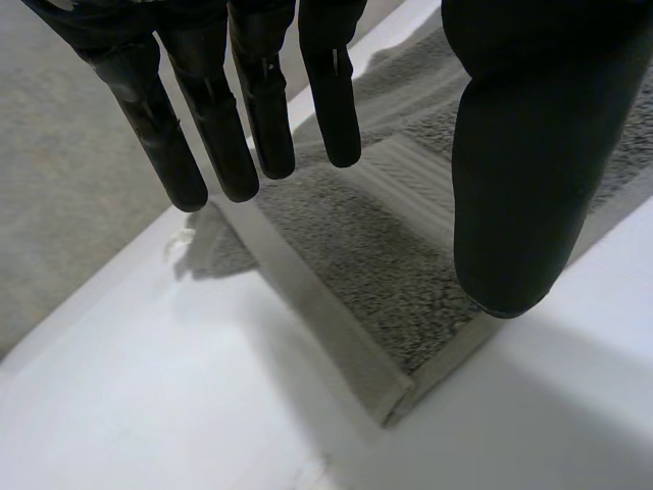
The camera is separated from the spot at (x=69, y=145) by 0.55 metres.
In camera coordinates, the spot at (x=132, y=193) has a depth of 0.60 metres.
Between the spot at (x=132, y=193) and the spot at (x=2, y=139), the distance is 0.16 metres.
The spot at (x=80, y=211) is at a depth of 0.57 metres.
A straight line from the spot at (x=79, y=139) to the spot at (x=4, y=330) would be 0.29 metres long.
The estimated distance from the spot at (x=69, y=145) to the spot at (x=80, y=211) is 0.09 metres.
In camera coordinates, the spot at (x=79, y=139) has a depth of 0.55 metres.
